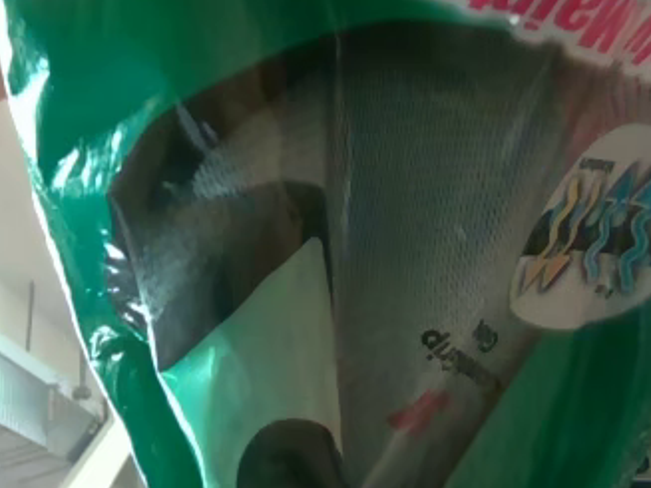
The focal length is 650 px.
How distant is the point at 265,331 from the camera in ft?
0.232

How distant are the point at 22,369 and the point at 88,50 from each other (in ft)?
11.144

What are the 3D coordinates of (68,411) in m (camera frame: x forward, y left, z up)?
(3.361, 1.388, -0.902)

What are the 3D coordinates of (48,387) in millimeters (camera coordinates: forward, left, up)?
(3225, 1436, -743)

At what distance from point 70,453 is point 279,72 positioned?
363.4cm

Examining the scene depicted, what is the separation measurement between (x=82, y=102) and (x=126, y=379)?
0.035 metres

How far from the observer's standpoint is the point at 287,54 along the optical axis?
0.079 metres

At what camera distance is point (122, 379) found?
0.081 m

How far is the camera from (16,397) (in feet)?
9.735

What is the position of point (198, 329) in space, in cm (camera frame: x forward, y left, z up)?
(7.1, 1.4, -1.0)

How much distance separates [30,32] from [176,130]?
20mm

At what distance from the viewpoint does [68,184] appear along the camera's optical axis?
0.077 metres

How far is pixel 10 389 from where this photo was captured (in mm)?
2933

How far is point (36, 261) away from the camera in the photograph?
122.67 inches

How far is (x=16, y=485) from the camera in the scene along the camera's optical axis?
9.516 ft

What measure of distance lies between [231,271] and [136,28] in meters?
0.030

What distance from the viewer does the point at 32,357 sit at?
124.54 inches
